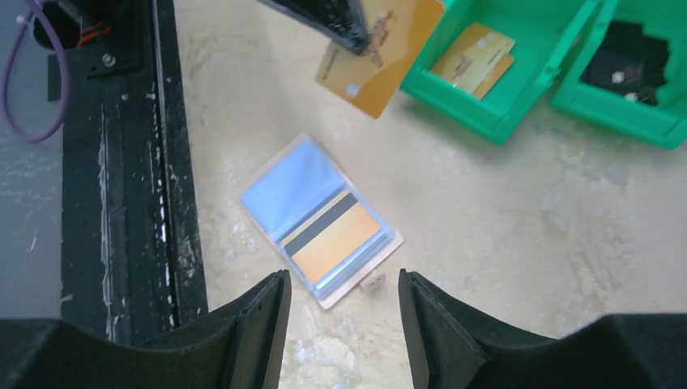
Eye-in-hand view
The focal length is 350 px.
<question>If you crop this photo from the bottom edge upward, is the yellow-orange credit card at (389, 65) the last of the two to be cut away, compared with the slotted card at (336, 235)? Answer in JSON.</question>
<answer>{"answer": "yes"}</answer>
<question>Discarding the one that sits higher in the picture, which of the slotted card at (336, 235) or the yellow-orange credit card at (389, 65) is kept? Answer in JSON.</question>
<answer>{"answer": "the slotted card"}</answer>
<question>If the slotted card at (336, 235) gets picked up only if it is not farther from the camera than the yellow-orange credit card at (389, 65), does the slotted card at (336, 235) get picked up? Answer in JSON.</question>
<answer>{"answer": "no"}</answer>
